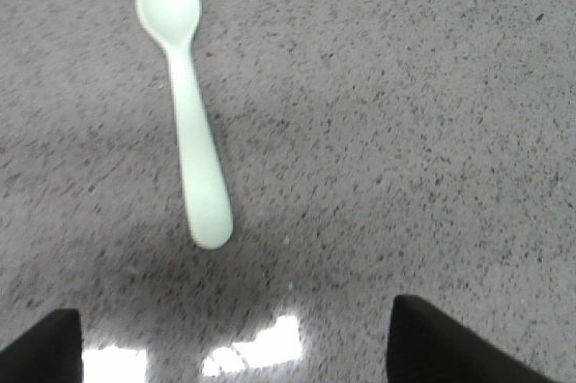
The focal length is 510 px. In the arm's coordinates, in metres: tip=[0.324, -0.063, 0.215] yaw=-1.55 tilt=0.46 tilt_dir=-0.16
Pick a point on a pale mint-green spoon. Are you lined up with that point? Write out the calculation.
Pale mint-green spoon: at (167, 3)
Spot straight below the gripper: (203, 284)
Offset right in the picture ~ -0.020 m
Offset up in the picture ~ 0.146 m
Picture right, in the arm's axes = (cos(yaw), sin(yaw)) = (cos(-1.55), sin(-1.55)) = (0.021, -1.000)
Picture up, in the arm's axes = (-sin(yaw), cos(yaw)) = (1.000, 0.021)
Move = offset right * picture right + offset up * picture up = -0.020 * (0.021, -1.000) + 0.146 * (1.000, 0.021) = (0.146, 0.023) m
Target = tip + move = (0.324, -0.063) + (0.146, 0.023) = (0.470, -0.040) m
Distance to move = sqrt(0.146**2 + 0.023**2) = 0.148 m
Lined up (within 0.02 m)? 0.148 >= 0.02, so no
